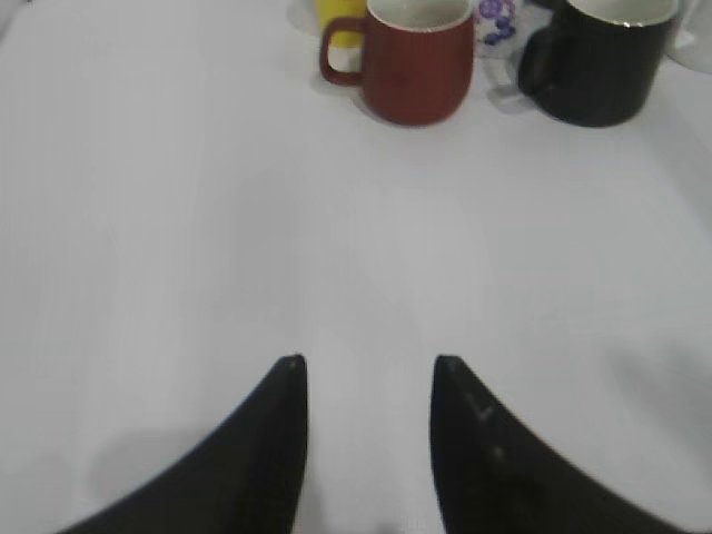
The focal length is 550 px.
In the wrist camera frame, the gripper points at the cup at pixel (x=414, y=78) by going up.
Measured along the approach axis, the fingertips are short of the cup at pixel (x=414, y=78) by 0.316 m.
The horizontal offset in the image from the tool tip to the cup at pixel (x=414, y=78) is 0.038 m right.
